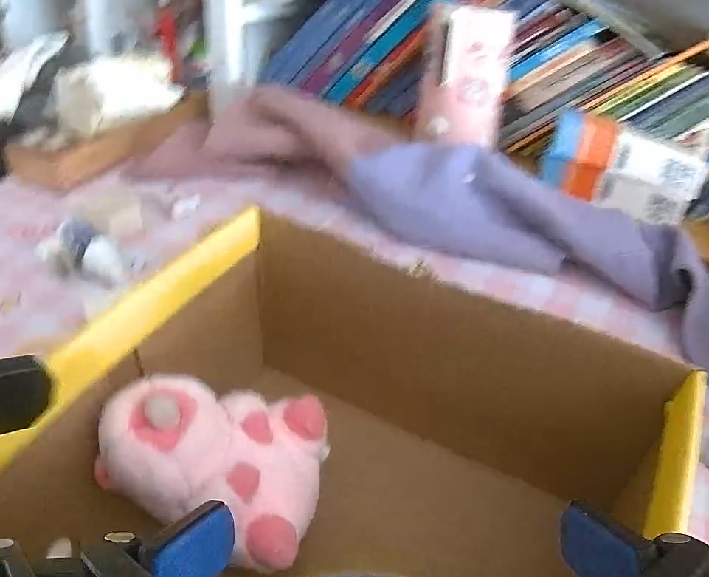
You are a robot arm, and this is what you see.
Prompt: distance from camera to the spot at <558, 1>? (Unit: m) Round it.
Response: 0.48 m.

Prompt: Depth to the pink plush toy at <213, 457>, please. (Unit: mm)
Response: 216 mm.

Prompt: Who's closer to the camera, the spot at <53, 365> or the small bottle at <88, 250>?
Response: The spot at <53, 365>.

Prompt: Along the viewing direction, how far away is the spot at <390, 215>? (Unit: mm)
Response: 484 mm.

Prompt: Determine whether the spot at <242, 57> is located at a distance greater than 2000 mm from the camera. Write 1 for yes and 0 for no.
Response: 0

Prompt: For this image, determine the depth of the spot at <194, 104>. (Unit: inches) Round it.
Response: 28 in.

